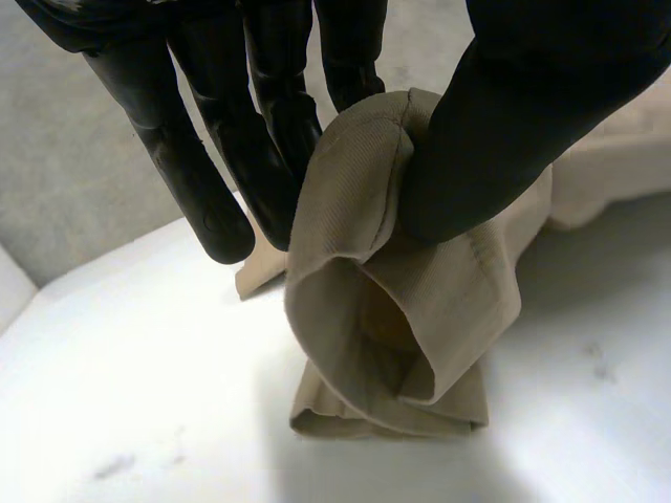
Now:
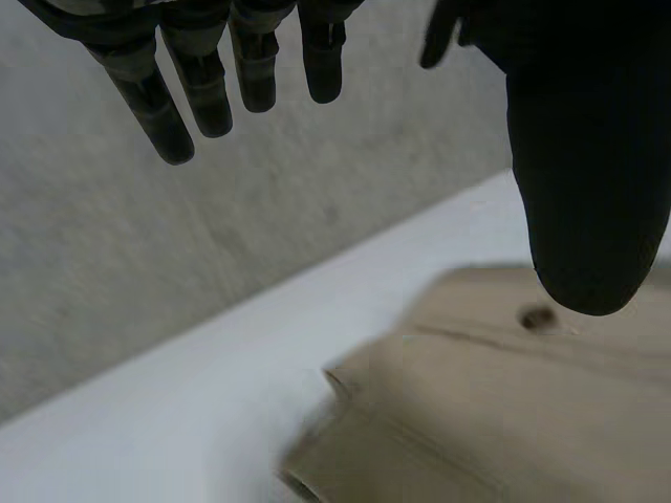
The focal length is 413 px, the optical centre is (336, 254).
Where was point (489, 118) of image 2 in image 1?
out of view
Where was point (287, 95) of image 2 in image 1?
out of view
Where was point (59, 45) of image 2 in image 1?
out of view
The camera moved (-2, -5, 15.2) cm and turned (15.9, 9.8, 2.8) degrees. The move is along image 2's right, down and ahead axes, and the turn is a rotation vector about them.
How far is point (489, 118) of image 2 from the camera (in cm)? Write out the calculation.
Match in image 1: out of view, so can't triangulate
Depth by eye ≈ 86.0 cm
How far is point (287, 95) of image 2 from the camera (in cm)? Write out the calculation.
Match in image 1: out of view, so can't triangulate
Depth by eye ≈ 66.1 cm
